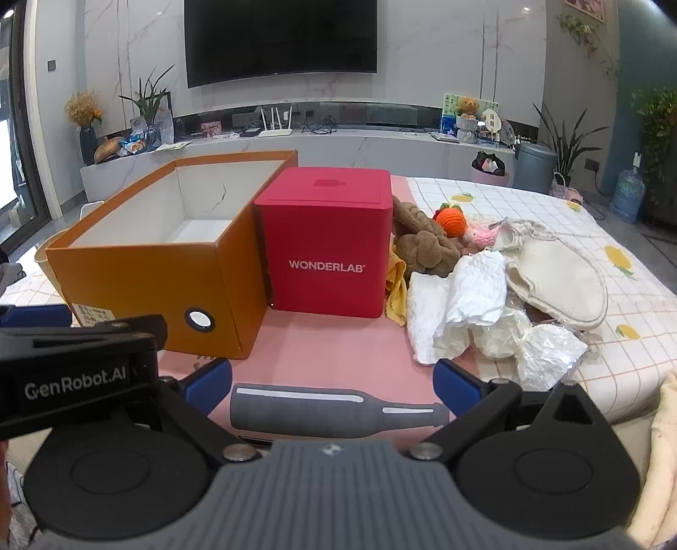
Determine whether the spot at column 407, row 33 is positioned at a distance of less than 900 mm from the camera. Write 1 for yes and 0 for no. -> 0
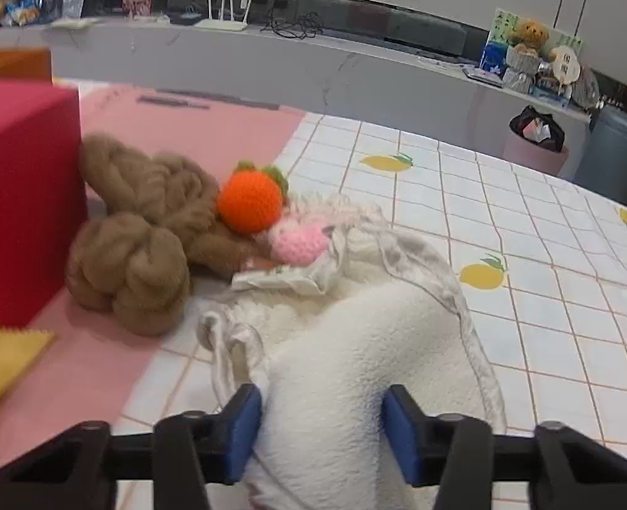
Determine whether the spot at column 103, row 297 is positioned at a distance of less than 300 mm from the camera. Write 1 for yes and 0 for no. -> 1
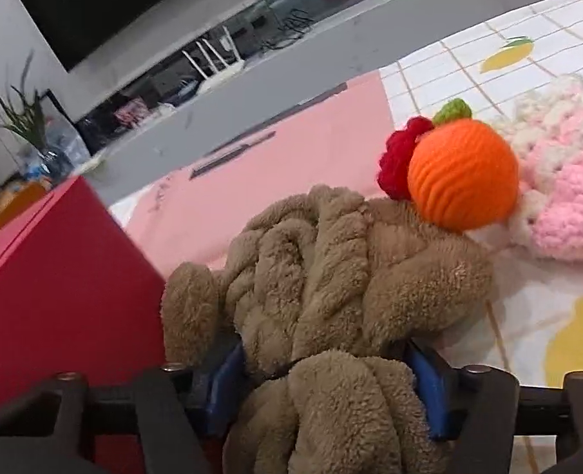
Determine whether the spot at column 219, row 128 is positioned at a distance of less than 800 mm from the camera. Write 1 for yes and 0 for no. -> 0
